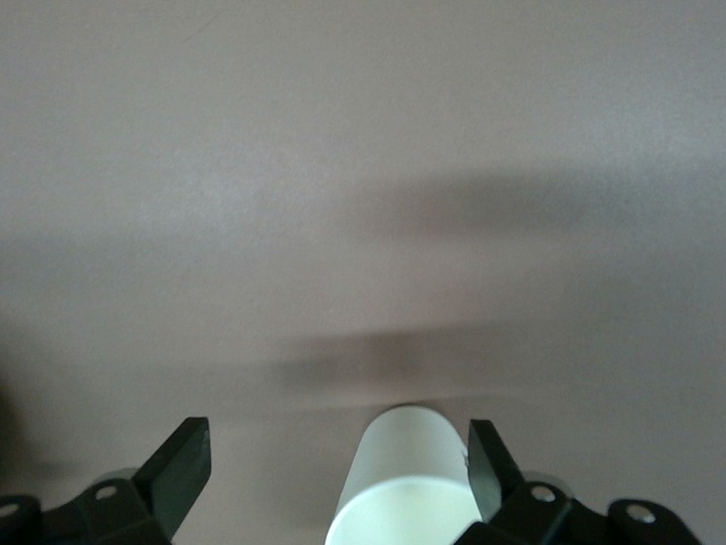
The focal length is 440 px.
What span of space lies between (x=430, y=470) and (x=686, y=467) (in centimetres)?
17.9

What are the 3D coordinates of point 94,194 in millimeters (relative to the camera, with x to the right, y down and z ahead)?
(-148, -45, 237)

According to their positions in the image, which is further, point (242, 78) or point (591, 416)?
point (591, 416)

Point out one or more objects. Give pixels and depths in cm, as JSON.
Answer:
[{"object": "white cup", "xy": [407, 478], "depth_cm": 16.6}]

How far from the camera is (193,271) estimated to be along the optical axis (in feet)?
0.795

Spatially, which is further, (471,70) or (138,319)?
(138,319)

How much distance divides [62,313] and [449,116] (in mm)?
241

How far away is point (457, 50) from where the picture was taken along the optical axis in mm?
217

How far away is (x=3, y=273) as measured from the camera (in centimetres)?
24.7

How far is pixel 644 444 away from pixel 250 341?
0.760 feet

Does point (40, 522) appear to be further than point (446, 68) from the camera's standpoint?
No

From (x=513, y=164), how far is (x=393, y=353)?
119mm

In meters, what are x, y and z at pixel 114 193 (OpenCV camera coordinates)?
(-0.137, -0.045, 0.237)

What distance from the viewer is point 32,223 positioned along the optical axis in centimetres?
24.1

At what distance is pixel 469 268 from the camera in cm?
23.5

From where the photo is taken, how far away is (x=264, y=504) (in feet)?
0.869

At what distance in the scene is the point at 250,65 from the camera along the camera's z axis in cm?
22.3

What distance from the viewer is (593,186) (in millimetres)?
225
